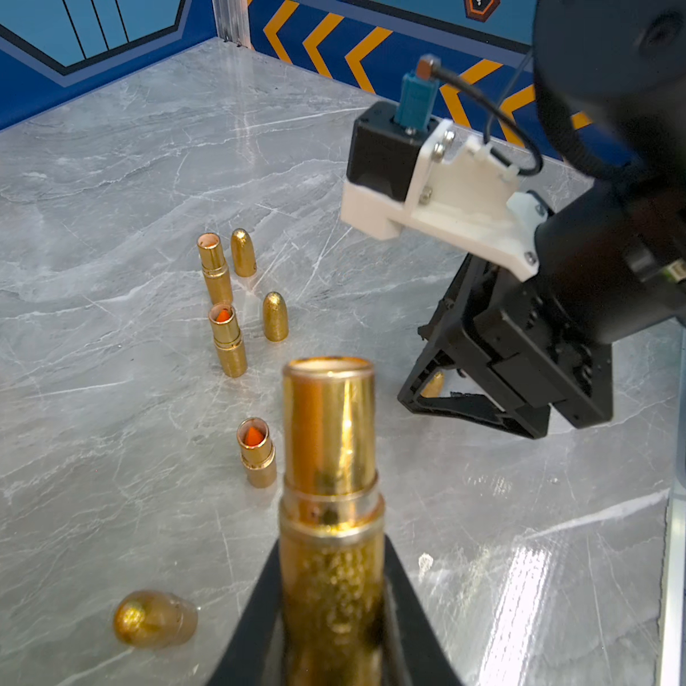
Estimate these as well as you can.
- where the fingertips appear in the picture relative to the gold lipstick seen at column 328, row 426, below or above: below
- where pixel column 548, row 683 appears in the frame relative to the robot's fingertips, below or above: below
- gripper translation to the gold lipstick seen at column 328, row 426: left 0.001 m, up 0.048 m, back 0.013 m
